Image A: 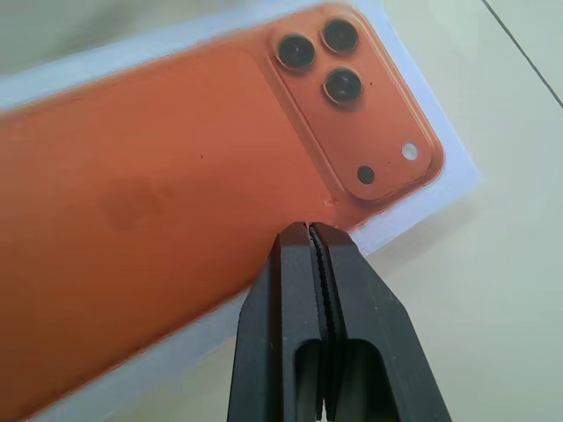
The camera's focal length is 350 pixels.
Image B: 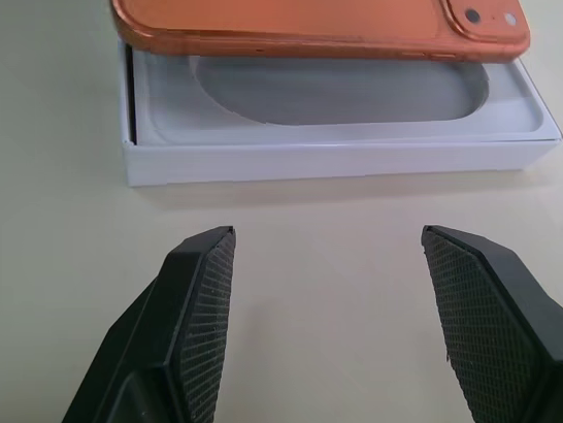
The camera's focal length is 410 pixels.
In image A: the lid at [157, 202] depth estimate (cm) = 9
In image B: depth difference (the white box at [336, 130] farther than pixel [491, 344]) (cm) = 9
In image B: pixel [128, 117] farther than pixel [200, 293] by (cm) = 7
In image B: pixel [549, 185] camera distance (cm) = 19
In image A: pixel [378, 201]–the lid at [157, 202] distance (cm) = 7
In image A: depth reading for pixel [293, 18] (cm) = 12
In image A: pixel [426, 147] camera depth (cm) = 12
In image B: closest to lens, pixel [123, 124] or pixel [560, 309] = pixel [560, 309]
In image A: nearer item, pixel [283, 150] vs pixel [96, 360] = pixel [96, 360]
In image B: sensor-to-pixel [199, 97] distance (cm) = 15
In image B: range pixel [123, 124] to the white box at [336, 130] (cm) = 8
